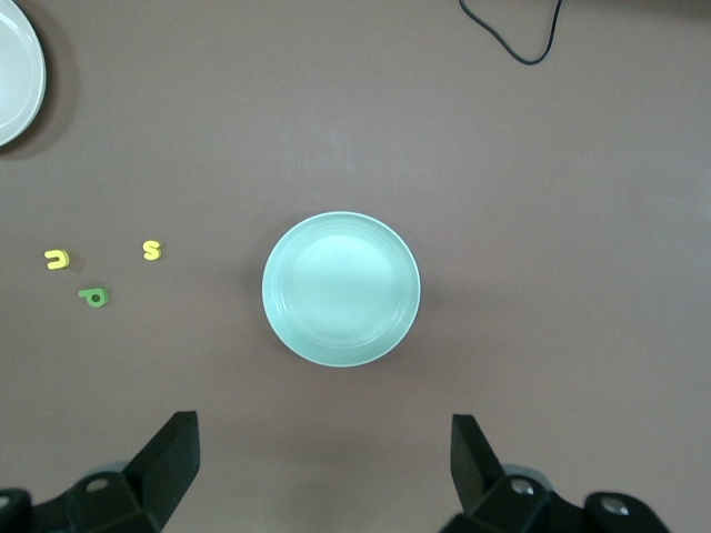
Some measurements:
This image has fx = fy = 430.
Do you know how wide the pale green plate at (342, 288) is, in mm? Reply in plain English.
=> The pale green plate at (342, 288) has a width of 200 millimetres.
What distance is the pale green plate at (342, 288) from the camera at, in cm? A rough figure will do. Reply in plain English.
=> The camera is separated from the pale green plate at (342, 288) by 56 centimetres.
